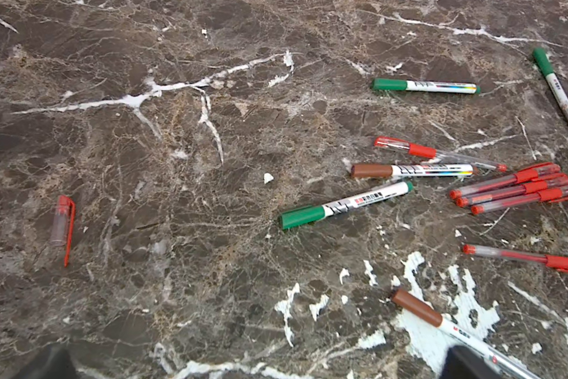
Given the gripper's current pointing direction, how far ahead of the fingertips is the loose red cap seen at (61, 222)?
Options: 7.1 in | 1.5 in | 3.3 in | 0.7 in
7.1 in
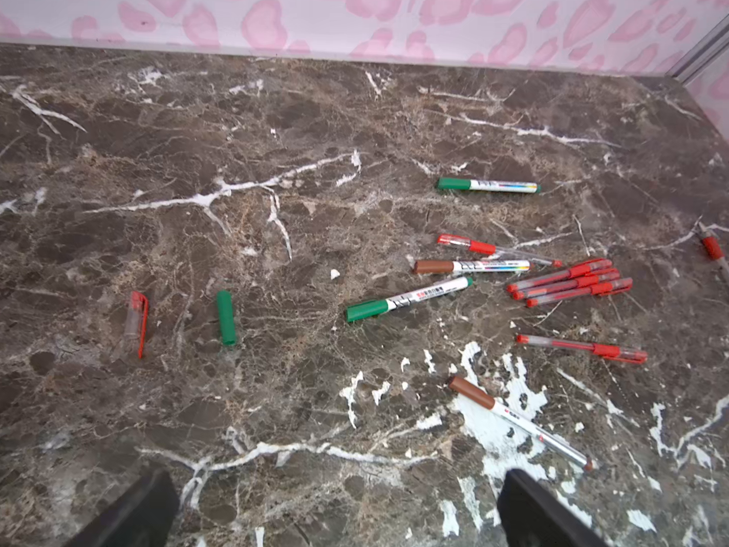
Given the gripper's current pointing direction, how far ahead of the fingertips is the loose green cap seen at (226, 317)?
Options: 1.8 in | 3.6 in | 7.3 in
7.3 in
